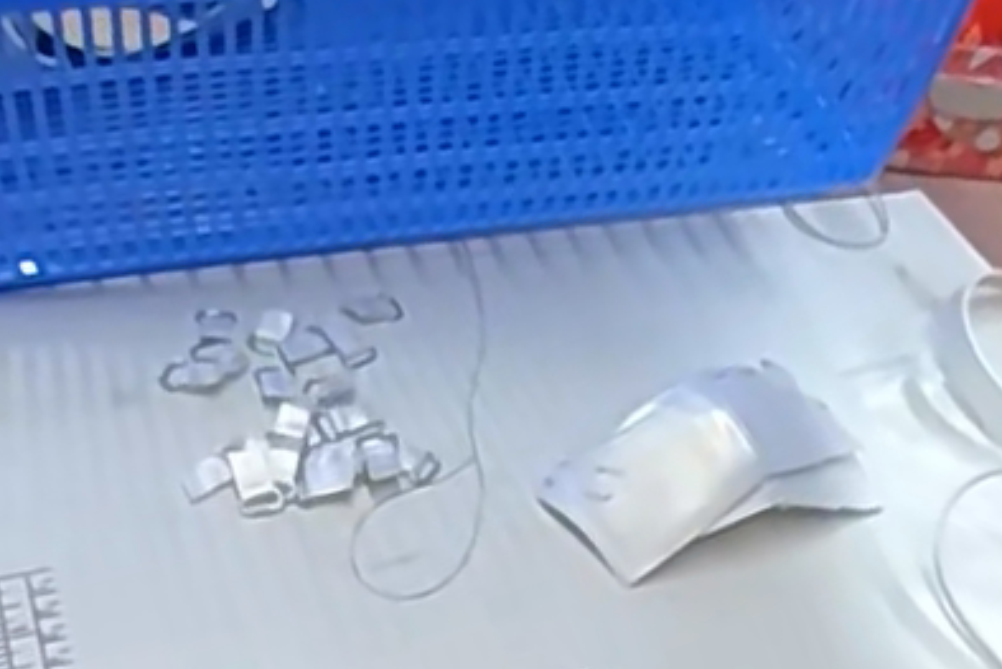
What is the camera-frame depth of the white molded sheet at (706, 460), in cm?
58.9
